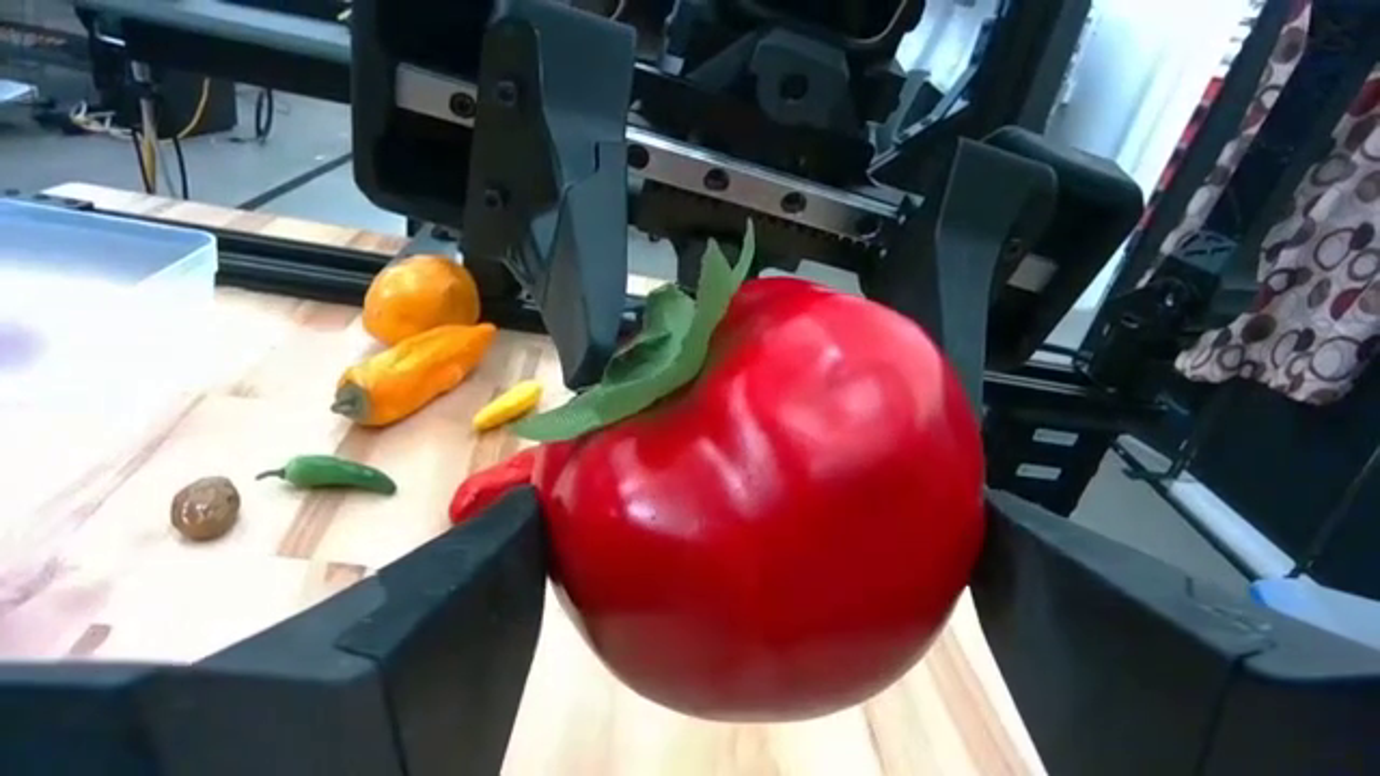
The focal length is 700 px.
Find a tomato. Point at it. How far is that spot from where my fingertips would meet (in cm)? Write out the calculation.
Where the fingertips would meet: at (761, 516), depth ≈ 11.0 cm
Tomato: at (764, 514), depth ≈ 8.2 cm
Forward = object depth − fingertip depth = 8.2 − 11.0 = -2.8 cm
Right of the fingertips ≈ -0.2 cm
Down from the fingertips ≈ -0.5 cm
Straight-line distance = √(forward² + right² + down²) = √((-2.8)² + (-0.2)² + (-0.5)²) = 2.9 cm
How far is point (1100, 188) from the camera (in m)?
0.16
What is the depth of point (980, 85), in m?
0.51
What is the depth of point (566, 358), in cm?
10.9
